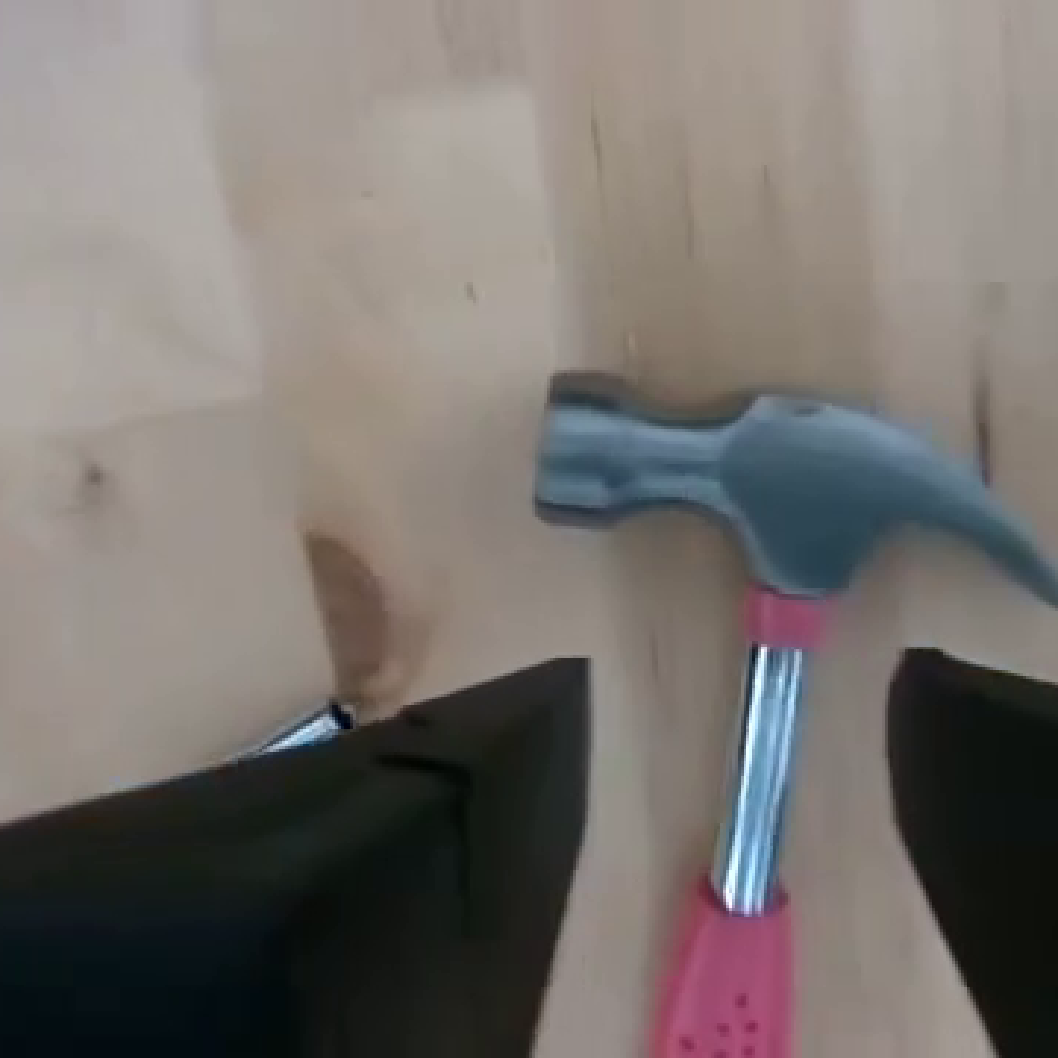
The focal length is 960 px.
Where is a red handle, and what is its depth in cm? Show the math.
Location: (745, 994)
Opposite edges: (671, 971), (792, 971)
Size in the image = 792 - 671 = 121 px
Actual size ≈ 1.9 cm
Distance from the camera = focal length · actual size / size in the image = 960 · 1.9 / 121 = 15.1 cm
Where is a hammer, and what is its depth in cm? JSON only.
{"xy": [797, 468], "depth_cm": 11.9}
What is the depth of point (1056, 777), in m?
0.072
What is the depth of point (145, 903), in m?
0.037
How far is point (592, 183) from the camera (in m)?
0.127
